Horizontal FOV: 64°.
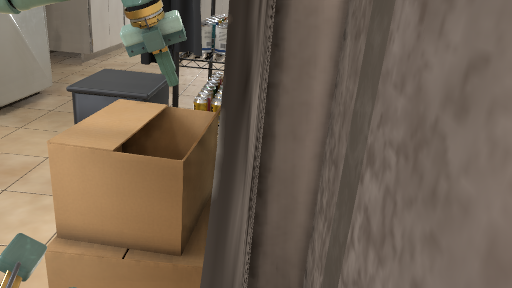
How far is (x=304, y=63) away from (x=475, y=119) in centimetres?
50.0

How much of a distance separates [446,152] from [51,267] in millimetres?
761

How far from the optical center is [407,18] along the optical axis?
0.364 meters

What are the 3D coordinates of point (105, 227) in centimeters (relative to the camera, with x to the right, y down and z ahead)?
(-28.6, 15.9, 77.4)

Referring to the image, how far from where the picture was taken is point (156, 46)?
0.729 metres

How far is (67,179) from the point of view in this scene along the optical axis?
0.746 m

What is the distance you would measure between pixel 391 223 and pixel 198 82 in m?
3.002

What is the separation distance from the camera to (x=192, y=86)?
10.198 feet

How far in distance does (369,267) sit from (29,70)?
244.7cm

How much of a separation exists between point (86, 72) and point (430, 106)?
3324 millimetres

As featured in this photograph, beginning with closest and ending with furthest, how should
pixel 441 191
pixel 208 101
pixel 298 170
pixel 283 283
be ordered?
1. pixel 441 191
2. pixel 298 170
3. pixel 283 283
4. pixel 208 101

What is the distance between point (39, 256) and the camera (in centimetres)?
29.9

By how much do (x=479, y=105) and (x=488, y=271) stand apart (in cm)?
8.8

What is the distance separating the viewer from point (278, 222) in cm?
83.0

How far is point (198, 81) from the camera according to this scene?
327.6cm

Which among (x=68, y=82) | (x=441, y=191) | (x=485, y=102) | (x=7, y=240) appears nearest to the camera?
(x=485, y=102)

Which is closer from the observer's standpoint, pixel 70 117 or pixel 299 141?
pixel 299 141

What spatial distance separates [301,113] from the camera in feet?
2.440

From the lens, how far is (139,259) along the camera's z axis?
760mm

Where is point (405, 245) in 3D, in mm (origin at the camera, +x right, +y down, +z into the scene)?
(116, 78, 315)

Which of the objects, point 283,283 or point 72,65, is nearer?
point 283,283

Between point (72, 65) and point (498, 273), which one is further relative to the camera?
point (72, 65)

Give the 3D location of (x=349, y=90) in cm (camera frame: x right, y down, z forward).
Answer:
(13.6, -7.8, 59.0)
